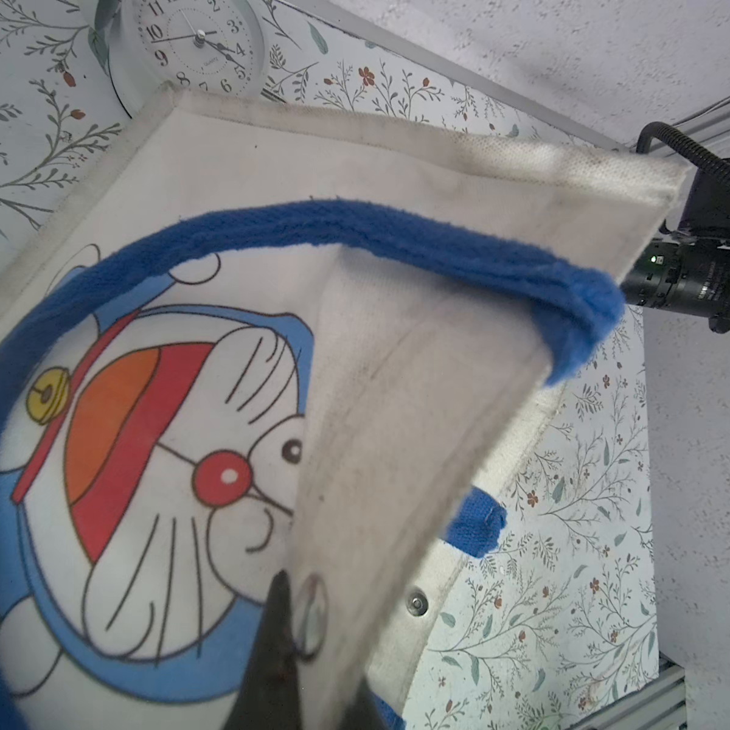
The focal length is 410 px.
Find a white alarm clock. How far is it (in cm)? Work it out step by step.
Position in the image: (192, 44)
Edges: (108, 57), (261, 32)
Size in the image = sqrt((261 - 108)^2 + (57 - 32)^2) = 155 px
Actual size ≈ 11.3 cm
Distance = focal length * actual size / size in the image = 410 * 11.3 / 155 = 29.9 cm
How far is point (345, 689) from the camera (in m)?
0.06
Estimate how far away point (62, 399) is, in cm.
14.5
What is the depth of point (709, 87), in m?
0.54
